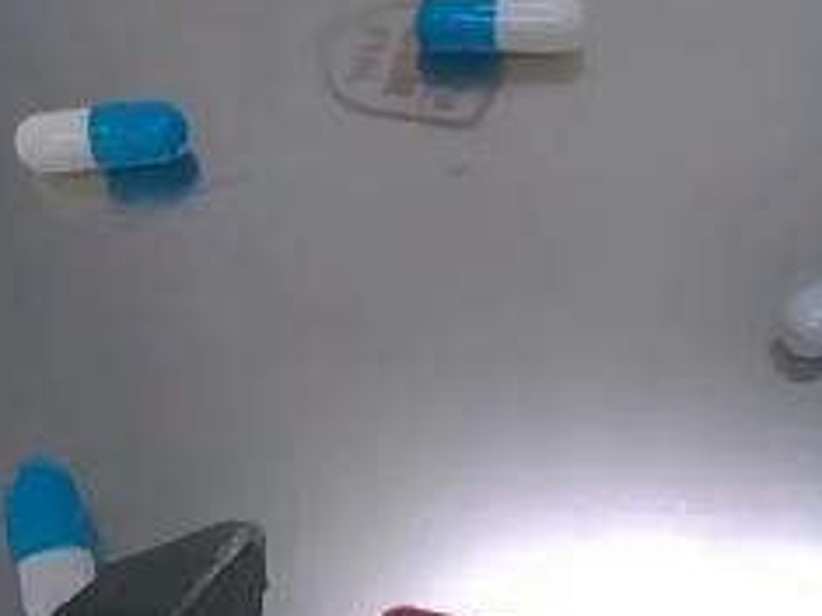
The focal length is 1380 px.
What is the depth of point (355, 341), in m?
0.15
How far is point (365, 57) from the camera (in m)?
0.17
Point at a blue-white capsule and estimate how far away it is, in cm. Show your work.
Location: (124, 134)
Endpoints: (15, 142), (186, 132)
Size in the image = sqrt((186 - 15)^2 + (142 - 132)^2) = 171 px
True size ≈ 2.1 cm
Distance = focal length * true size / size in the image = 1380 * 2.1 / 171 = 16.9 cm
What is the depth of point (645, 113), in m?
0.17
